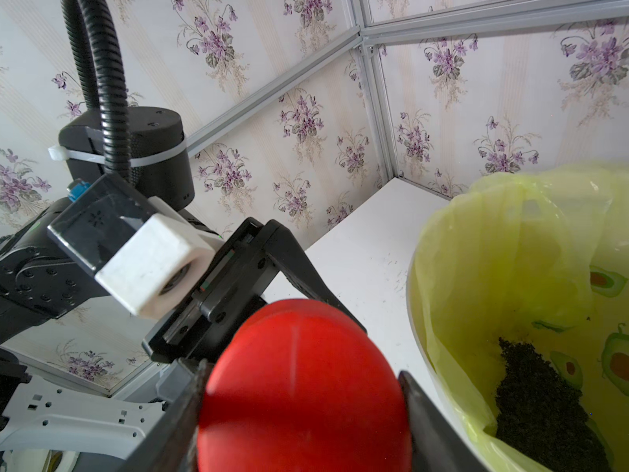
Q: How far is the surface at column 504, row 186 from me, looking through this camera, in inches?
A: ~11.3 inches.
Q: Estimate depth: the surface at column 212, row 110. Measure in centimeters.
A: ~55.5 centimeters.
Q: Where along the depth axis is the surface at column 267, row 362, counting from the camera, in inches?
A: ~3.1 inches.
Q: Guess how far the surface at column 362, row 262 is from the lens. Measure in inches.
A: ~26.4 inches.
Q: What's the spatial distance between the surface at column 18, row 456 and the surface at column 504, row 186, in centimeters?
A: ~108.3 centimeters.
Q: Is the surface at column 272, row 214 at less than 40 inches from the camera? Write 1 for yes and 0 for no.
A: 1
